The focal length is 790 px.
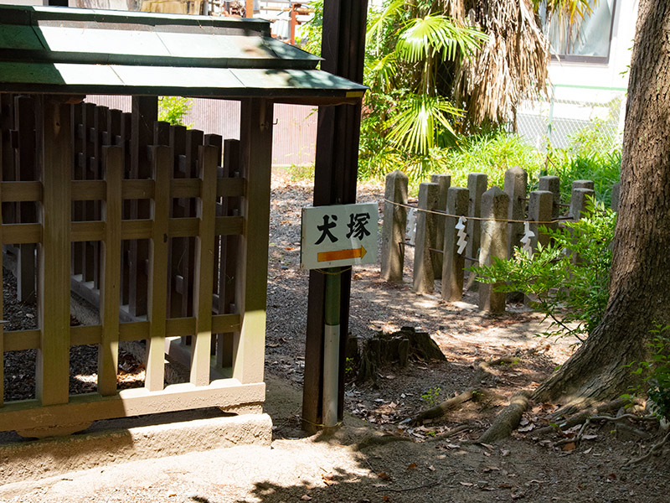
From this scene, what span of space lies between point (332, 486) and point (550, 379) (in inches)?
70.1

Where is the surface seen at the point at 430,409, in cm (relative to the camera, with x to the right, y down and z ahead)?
(64, 105, 529)

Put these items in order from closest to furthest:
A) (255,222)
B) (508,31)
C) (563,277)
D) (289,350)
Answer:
1. (255,222)
2. (563,277)
3. (289,350)
4. (508,31)

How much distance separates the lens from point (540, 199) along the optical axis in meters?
7.32

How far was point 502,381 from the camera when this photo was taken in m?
5.82

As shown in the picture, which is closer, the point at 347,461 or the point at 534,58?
the point at 347,461

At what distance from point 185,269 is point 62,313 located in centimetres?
96

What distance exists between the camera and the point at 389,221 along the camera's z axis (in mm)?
8547

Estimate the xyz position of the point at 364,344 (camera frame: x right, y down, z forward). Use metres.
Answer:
(0.23, 0.70, 6.04)

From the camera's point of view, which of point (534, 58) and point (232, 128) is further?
point (232, 128)

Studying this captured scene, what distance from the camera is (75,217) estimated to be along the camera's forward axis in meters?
5.79

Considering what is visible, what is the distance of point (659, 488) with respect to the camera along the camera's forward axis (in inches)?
154

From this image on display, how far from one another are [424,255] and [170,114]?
659 cm

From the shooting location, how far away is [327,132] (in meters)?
4.36

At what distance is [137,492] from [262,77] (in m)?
2.05

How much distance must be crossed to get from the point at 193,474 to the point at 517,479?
1.69m

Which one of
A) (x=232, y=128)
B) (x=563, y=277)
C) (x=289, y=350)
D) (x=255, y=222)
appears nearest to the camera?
(x=255, y=222)

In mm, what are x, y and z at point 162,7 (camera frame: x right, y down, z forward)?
(-1328, -1875, 6098)

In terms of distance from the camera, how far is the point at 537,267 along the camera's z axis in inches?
224

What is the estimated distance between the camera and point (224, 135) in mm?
16391

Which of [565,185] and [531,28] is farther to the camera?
[531,28]

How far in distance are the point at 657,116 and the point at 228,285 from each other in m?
2.59

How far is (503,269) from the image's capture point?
5.86m
